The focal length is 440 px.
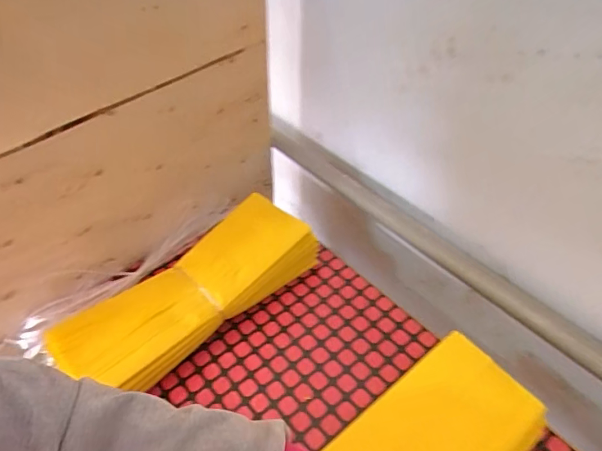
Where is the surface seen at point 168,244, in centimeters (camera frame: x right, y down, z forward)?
(-23.3, 3.3, 78.0)

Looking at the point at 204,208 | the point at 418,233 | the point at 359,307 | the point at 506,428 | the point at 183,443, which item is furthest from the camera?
the point at 204,208

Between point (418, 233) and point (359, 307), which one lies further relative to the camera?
point (418, 233)

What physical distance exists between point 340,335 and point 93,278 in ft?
1.274

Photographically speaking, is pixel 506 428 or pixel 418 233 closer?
pixel 506 428

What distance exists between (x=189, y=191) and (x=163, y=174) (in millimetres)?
75

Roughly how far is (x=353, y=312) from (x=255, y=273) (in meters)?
0.153

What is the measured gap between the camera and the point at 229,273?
2.051 feet

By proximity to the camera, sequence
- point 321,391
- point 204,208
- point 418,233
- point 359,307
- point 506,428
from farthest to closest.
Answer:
point 204,208, point 418,233, point 359,307, point 321,391, point 506,428

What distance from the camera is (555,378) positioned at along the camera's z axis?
0.639m

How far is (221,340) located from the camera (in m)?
0.622

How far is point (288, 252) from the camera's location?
65.9 centimetres

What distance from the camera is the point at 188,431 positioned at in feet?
1.009

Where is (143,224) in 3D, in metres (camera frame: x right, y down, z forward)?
(-0.264, -0.002, 0.744)

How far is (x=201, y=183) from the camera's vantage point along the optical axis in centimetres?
79.6

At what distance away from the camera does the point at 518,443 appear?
0.450 metres

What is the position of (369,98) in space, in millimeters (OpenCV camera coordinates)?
(128, -236, 822)

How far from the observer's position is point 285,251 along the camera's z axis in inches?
25.80

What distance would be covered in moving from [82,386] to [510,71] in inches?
24.10

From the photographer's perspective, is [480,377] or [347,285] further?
[347,285]

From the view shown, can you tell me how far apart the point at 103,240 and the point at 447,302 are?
580 millimetres

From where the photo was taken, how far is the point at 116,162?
2.069 ft

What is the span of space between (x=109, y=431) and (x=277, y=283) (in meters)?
0.390
